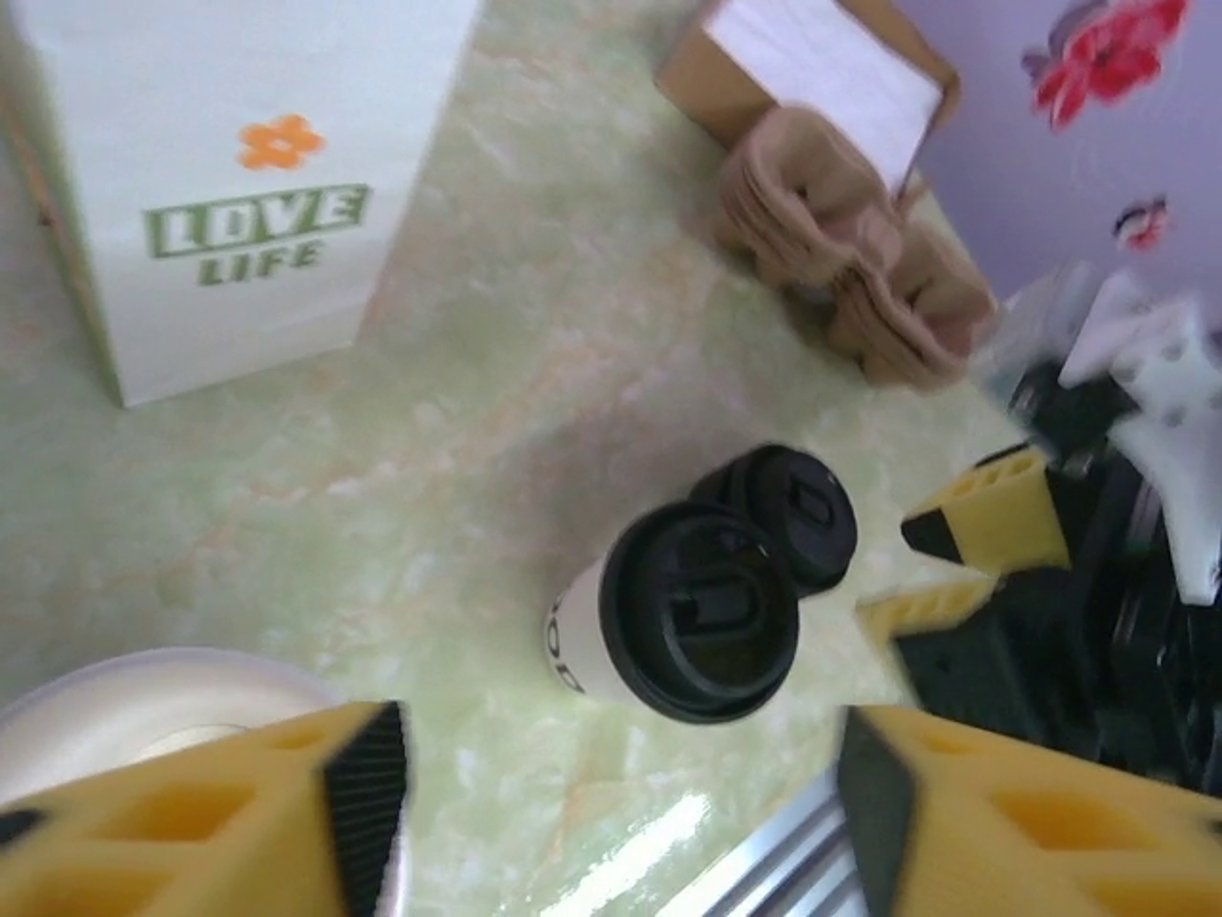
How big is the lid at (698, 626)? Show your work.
Real size ≈ 8.3 cm
Endpoints: (698, 505), (698, 721)
Apparent size = 721 - 505 = 216 px
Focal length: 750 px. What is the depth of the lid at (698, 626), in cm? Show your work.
Depth = focal length * real size / apparent size = 750 * 8.3 / 216 = 28.8 cm
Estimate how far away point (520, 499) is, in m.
0.402
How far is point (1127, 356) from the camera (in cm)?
16.9
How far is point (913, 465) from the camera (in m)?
0.542
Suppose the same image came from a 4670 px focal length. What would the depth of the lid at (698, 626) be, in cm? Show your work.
Depth = focal length * real size / apparent size = 4670 * 8.3 / 216 = 179.4 cm
